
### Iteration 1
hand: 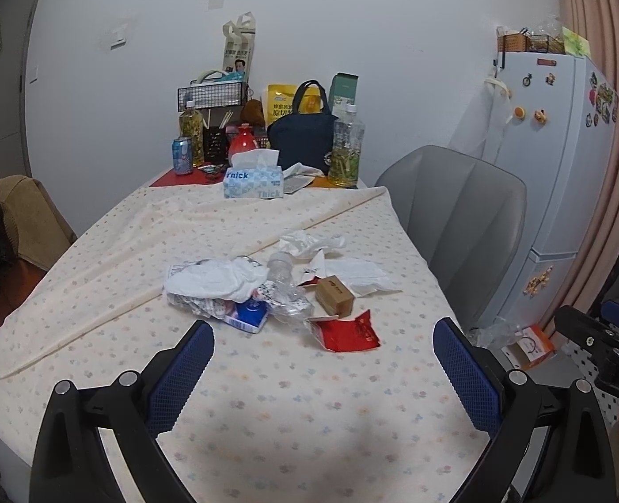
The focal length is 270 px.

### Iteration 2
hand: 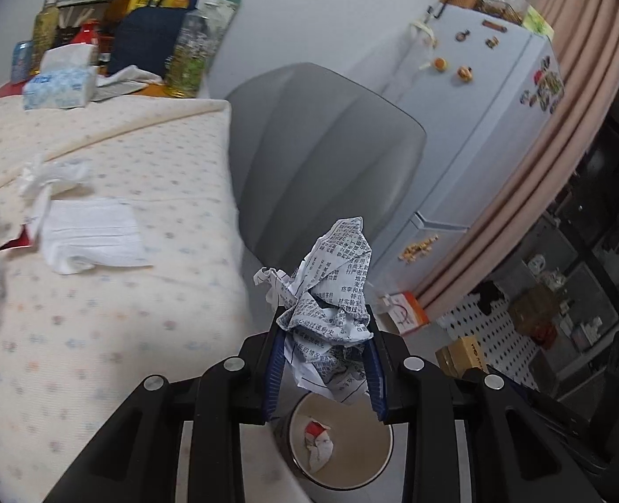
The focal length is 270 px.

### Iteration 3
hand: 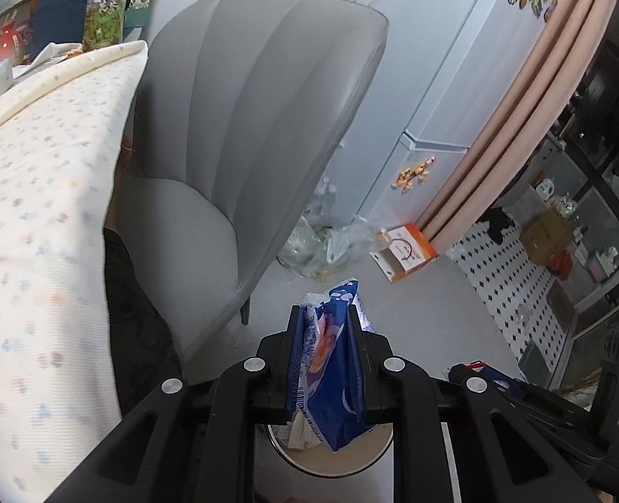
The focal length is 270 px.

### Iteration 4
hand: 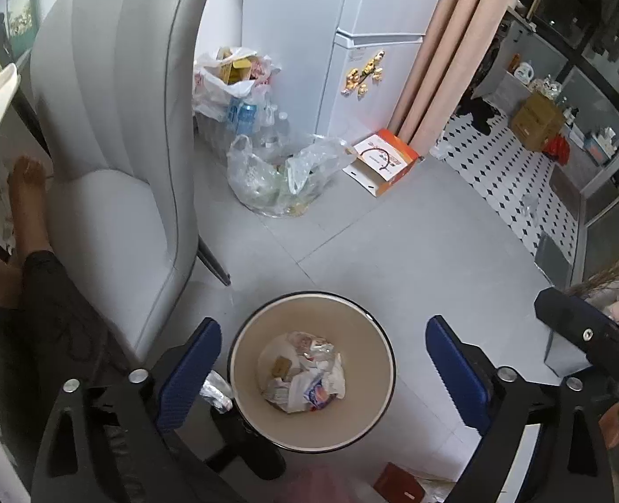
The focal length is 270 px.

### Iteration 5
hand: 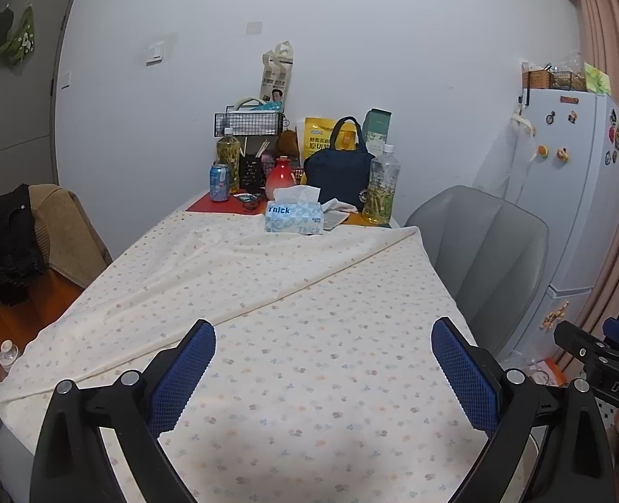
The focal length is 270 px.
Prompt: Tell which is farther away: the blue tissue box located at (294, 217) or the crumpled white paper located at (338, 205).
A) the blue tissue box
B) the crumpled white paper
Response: B

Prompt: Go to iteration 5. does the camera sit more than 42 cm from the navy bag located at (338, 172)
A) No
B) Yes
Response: B

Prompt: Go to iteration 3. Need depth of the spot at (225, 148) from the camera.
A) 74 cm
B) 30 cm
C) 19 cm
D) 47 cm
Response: D

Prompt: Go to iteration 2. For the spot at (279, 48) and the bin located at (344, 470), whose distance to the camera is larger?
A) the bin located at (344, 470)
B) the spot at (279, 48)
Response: B

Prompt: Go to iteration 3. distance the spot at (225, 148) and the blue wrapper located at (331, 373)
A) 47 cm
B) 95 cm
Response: A

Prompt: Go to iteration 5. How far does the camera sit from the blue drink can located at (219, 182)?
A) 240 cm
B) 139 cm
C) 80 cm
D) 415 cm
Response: C

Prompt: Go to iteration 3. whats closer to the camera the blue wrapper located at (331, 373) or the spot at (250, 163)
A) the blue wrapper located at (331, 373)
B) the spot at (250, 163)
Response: A

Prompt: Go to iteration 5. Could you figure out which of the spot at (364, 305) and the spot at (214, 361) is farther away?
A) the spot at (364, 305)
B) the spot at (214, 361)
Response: A

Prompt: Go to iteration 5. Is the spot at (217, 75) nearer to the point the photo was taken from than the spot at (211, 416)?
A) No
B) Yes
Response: A

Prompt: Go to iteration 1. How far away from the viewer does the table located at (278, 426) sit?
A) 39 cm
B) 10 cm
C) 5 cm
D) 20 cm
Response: D

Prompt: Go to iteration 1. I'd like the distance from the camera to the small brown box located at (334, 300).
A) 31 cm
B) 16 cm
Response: A

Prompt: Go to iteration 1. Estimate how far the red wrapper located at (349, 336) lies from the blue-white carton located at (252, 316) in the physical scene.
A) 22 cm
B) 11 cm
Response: B

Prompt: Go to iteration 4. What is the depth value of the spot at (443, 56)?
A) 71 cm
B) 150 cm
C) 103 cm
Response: A

